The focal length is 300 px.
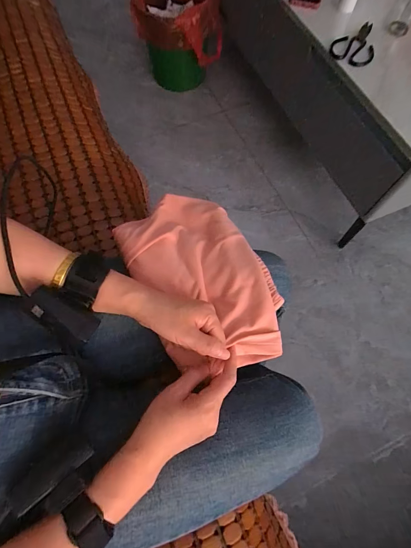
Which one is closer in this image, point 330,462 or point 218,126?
point 330,462

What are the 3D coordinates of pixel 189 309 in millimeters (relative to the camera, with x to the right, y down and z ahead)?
(-18, 40, 330)

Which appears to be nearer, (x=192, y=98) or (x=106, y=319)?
(x=106, y=319)

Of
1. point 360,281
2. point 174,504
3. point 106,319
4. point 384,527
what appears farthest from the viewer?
point 360,281

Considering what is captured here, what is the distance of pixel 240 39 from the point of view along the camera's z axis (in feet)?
3.129

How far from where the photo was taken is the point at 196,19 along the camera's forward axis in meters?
0.936

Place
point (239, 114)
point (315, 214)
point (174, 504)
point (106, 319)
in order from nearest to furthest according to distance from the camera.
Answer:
point (174, 504)
point (106, 319)
point (315, 214)
point (239, 114)

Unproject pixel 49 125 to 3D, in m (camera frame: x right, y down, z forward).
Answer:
(-0.301, -0.287, 0.571)

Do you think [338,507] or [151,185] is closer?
[338,507]

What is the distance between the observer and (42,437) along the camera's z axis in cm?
29.2

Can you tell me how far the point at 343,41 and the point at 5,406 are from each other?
903 millimetres

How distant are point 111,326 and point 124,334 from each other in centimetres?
2.1

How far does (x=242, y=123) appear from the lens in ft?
3.573

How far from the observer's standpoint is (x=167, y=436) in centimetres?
29.3

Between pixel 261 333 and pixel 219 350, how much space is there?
0.073 meters

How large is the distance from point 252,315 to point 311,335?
1.793 ft

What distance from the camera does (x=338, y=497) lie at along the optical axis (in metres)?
0.716

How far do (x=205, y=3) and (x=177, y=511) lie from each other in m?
1.222

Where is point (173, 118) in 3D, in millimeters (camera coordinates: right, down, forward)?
(-123, -593, 1128)

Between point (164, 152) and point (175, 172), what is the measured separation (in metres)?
0.118

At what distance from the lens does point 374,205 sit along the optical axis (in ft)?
2.294

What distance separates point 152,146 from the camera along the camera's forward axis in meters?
1.097

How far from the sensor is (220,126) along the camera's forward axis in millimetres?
1099
